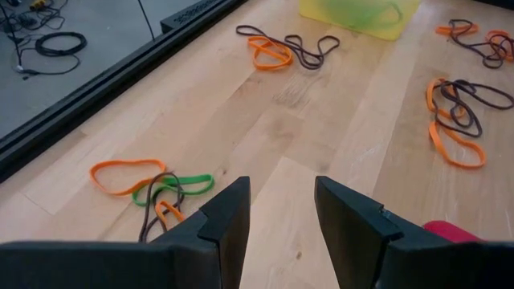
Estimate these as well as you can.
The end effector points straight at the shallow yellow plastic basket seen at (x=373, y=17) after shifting 6.5 inches right and 4.3 inches up.
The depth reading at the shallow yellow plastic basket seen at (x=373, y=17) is 15.7 inches.
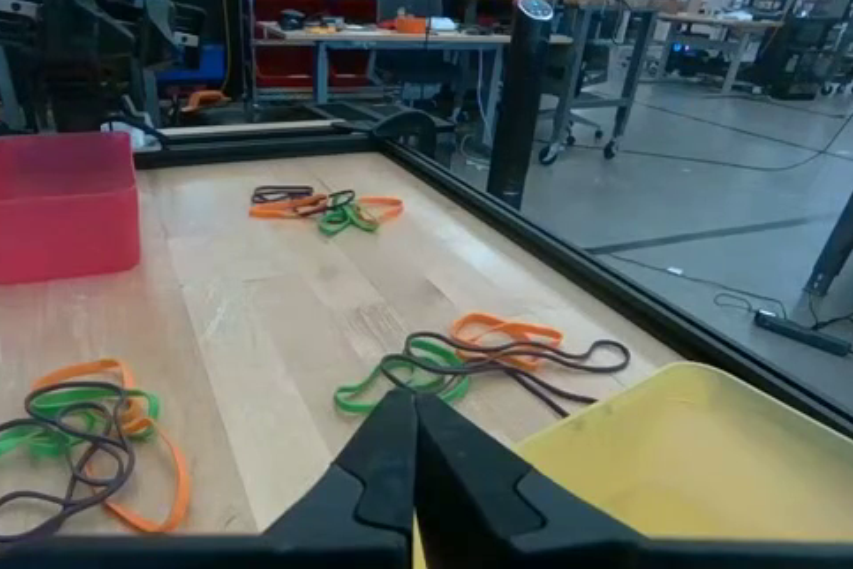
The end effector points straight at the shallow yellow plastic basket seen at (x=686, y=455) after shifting 5.7 inches right and 4.0 inches down.
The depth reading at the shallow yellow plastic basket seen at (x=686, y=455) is 10.7 inches.
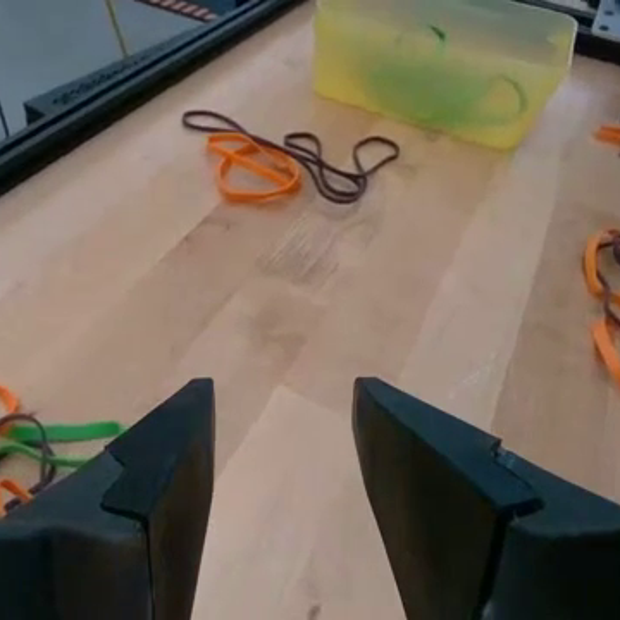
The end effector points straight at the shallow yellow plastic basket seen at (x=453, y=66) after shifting 5.8 inches right and 3.5 inches up.
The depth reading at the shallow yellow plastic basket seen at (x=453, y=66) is 15.7 inches.
